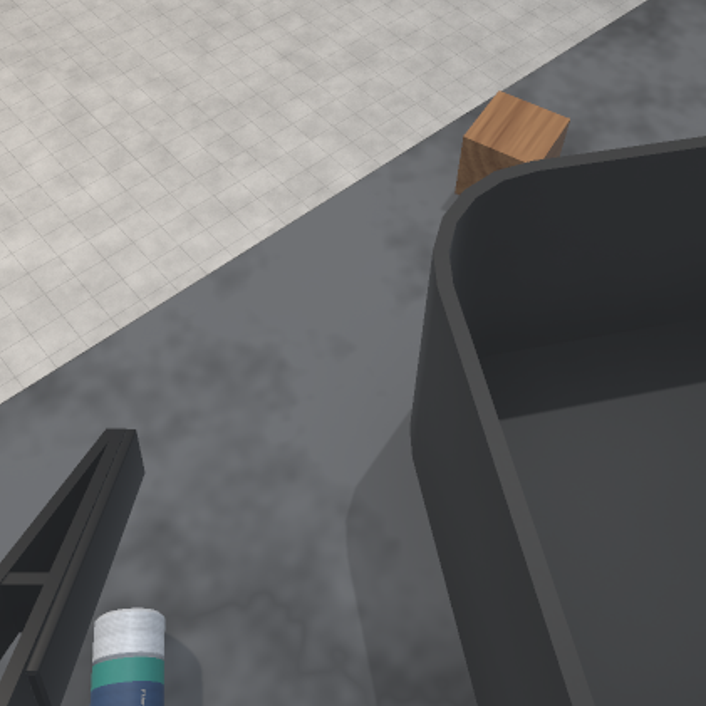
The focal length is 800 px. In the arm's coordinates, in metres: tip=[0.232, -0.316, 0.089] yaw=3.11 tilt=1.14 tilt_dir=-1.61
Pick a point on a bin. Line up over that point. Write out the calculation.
Bin: pixel (654, 420)
Spot straight below the gripper: (408, 607)
Gap right in the image ≈ 0.068 m
Gap up in the image ≈ 0.050 m
Image right, in the arm's axes = (cos(yaw), sin(yaw)) = (cos(3.11), sin(3.11)) = (-1.000, 0.032)
Image up, in the arm's axes = (-sin(yaw), cos(yaw)) = (-0.032, -1.000)
Move = gap right × image right + gap up × image up = 0.068 × (-1.000, 0.032) + 0.050 × (-0.032, -1.000) = (-0.070, -0.048) m
Target = tip + move = (0.232, -0.316) + (-0.070, -0.048) = (0.162, -0.364) m
Distance to move = √((-0.070)² + (-0.048)²) = 0.085 m
Lined up to begin with (within 0.02 m)? 0.085 ≥ 0.02, so no
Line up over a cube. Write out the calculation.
Cube: pixel (508, 138)
Spot straight below the gripper: (408, 607)
Gap right in the image ≈ 0.033 m
Gap up in the image ≈ 0.135 m
Image right, in the arm's axes = (cos(yaw), sin(yaw)) = (cos(3.11), sin(3.11)) = (-1.000, 0.032)
Image up, in the arm's axes = (-sin(yaw), cos(yaw)) = (-0.032, -1.000)
Move = gap right × image right + gap up × image up = 0.033 × (-1.000, 0.032) + 0.135 × (-0.032, -1.000) = (-0.037, -0.134) m
Target = tip + move = (0.232, -0.316) + (-0.037, -0.134) = (0.195, -0.450) m
Distance to move = √((-0.037)² + (-0.134)²) = 0.139 m
Lined up to begin with (within 0.02 m)? 0.139 ≥ 0.02, so no
